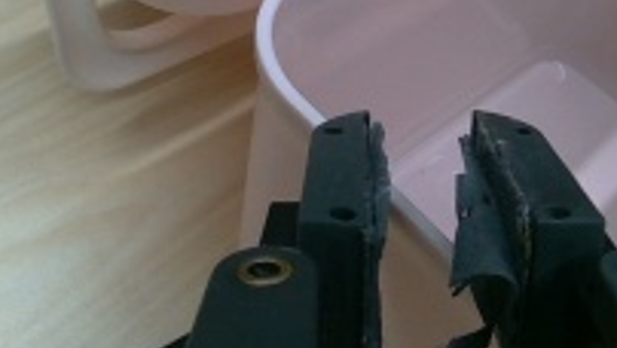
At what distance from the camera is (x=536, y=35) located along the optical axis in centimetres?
27.3

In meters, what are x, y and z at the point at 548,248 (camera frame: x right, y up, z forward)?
(0.028, -0.009, 0.076)

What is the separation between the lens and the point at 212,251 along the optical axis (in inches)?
9.31

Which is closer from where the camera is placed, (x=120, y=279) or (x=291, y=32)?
(x=291, y=32)

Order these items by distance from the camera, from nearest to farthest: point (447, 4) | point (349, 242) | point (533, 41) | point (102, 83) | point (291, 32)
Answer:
point (349, 242) < point (291, 32) < point (447, 4) < point (102, 83) < point (533, 41)

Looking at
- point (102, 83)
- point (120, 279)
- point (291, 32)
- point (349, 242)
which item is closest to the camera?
point (349, 242)

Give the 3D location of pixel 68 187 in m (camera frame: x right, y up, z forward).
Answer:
(-0.084, -0.004, 0.242)

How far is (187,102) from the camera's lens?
271 mm

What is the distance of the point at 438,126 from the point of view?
271 millimetres

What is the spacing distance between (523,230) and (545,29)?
8.75 inches

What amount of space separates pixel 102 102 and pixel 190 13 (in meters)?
0.125

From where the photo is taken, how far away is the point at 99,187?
24.4 cm

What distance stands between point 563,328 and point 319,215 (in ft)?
0.105

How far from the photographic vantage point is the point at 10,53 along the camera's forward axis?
0.887 ft

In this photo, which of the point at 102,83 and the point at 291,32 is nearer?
the point at 291,32

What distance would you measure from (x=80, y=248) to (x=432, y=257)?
166 millimetres

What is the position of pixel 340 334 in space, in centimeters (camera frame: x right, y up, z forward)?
(0.4, -1.9, 8.0)

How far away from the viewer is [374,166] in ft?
0.307

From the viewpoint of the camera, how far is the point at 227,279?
7.1cm

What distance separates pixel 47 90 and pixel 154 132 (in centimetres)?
4.5

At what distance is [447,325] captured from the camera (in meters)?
0.100

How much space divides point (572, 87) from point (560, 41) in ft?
0.075

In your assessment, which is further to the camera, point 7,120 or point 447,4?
point 7,120
